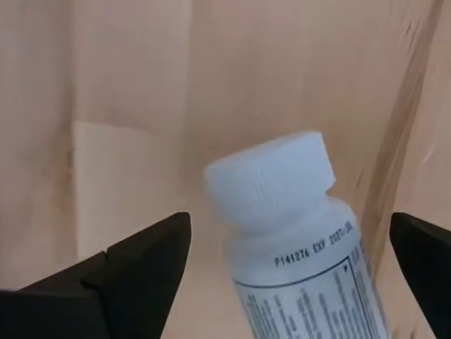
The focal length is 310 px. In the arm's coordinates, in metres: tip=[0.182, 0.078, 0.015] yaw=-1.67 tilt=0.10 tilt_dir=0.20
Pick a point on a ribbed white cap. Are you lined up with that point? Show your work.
Ribbed white cap: at (272, 177)
Spot straight below the gripper: (294, 223)
Error right in the picture ≈ -0.008 m
Error up in the picture ≈ 0.020 m
Picture right, in the arm's axes = (cos(yaw), sin(yaw)) = (cos(-1.67), sin(-1.67)) = (-0.099, -0.995)
Picture up, in the arm's axes = (-sin(yaw), cos(yaw)) = (0.995, -0.099)
Move = error right × picture right + error up × picture up = -0.008 × (-0.099, -0.995) + 0.020 × (0.995, -0.099) = (0.021, 0.006) m
Target = tip + move = (0.182, 0.078) + (0.021, 0.006) = (0.203, 0.084) m
Distance to move = √(0.021² + 0.006²) = 0.022 m
Lined up (within 0.02 m)? 0.022 ≥ 0.02, so no
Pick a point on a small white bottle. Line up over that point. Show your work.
Small white bottle: at (308, 297)
Spot straight below the gripper: (294, 223)
Error right in the picture ≈ 0.003 m
Error up in the picture ≈ -0.014 m
Picture right, in the arm's axes = (cos(yaw), sin(yaw)) = (cos(-1.67), sin(-1.67)) = (-0.099, -0.995)
Picture up, in the arm's axes = (-sin(yaw), cos(yaw)) = (0.995, -0.099)
Move = error right × picture right + error up × picture up = 0.003 × (-0.099, -0.995) + (-0.014) × (0.995, -0.099) = (-0.014, -0.002) m
Target = tip + move = (0.182, 0.078) + (-0.014, -0.002) = (0.168, 0.076) m
Distance to move = √((-0.014)² + (-0.002)²) = 0.014 m
Lined up before the move (within 0.02 m)? 0.014 < 0.02, so yes
